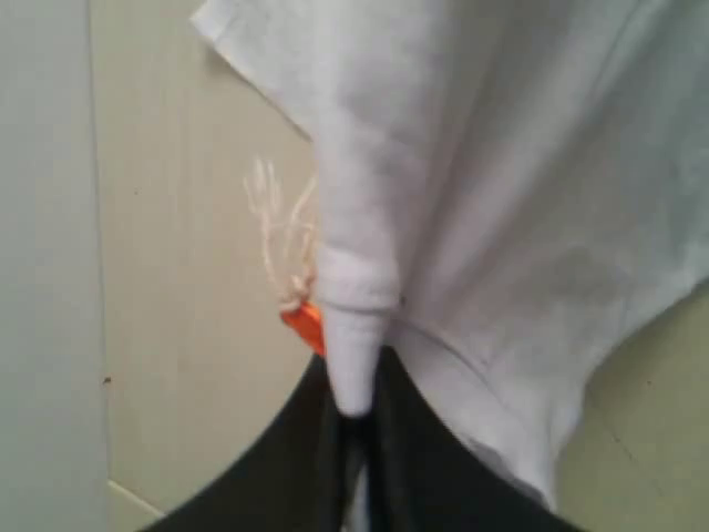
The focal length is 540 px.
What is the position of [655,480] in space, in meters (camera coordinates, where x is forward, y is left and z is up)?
(0.303, -0.167, -0.131)

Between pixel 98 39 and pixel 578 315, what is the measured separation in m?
0.397

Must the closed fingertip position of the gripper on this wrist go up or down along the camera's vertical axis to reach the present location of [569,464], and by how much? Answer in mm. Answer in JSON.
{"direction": "down", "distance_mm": 100}

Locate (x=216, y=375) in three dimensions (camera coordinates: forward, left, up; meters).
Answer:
(0.455, 0.113, -0.111)

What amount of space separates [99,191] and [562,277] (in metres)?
0.381

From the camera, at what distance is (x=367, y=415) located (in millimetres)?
95

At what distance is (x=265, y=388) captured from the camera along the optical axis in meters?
0.431

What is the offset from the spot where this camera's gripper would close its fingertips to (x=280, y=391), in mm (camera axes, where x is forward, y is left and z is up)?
(305, 57, -85)

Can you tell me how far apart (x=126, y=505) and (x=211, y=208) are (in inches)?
14.02

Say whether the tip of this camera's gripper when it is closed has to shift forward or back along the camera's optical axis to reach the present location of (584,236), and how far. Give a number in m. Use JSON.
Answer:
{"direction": "forward", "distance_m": 0.153}

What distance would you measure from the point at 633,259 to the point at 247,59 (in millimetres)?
263

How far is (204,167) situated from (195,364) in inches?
6.70

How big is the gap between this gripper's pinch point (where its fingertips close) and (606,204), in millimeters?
200

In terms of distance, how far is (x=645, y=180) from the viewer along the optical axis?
263 mm

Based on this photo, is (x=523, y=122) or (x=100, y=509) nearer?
(x=523, y=122)

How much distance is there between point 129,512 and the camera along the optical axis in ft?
1.862

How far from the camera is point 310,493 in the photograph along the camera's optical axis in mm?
66

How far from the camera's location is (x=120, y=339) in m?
0.507

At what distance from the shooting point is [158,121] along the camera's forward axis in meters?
0.418

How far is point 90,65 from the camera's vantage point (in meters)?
0.437

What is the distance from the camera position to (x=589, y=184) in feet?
0.876

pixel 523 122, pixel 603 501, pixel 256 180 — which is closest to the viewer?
pixel 523 122

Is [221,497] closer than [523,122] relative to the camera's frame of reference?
Yes

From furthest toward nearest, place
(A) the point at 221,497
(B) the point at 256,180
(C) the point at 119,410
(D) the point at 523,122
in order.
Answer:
(C) the point at 119,410 → (B) the point at 256,180 → (D) the point at 523,122 → (A) the point at 221,497

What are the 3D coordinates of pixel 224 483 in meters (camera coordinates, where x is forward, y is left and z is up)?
(0.069, 0.016, -0.030)

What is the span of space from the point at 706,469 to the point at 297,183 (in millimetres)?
286

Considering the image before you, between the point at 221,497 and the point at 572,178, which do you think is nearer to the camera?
the point at 221,497
